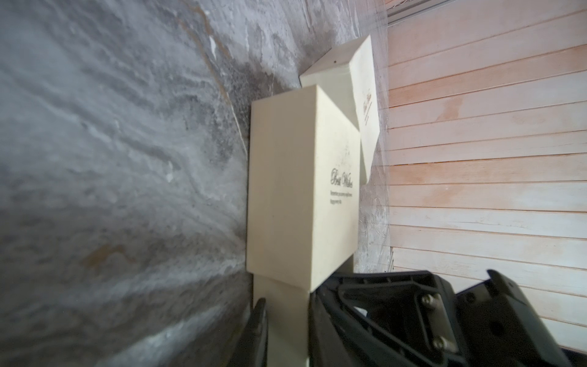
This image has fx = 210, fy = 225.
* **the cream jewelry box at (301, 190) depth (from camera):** 3 in.
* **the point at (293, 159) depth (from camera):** 3 in.
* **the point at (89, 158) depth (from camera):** 2 in.
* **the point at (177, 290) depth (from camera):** 3 in.
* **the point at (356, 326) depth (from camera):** 4 in.
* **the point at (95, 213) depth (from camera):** 2 in.
